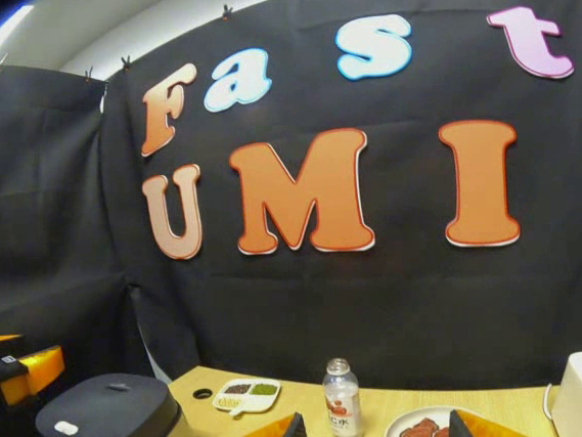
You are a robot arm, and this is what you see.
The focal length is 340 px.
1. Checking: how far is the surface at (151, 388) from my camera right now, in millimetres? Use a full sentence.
The estimated depth of the surface at (151, 388) from the camera is 440 mm.
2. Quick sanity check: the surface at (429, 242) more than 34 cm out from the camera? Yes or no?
yes
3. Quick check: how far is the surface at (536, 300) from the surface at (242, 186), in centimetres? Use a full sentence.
The vector from the surface at (536, 300) to the surface at (242, 186) has a length of 75.5 cm.
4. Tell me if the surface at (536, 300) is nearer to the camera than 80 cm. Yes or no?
yes
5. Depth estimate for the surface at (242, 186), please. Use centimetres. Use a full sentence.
Along the camera's viewing axis, the surface at (242, 186) is 83.3 cm out.
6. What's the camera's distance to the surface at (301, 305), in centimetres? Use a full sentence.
The camera is separated from the surface at (301, 305) by 78.3 cm.
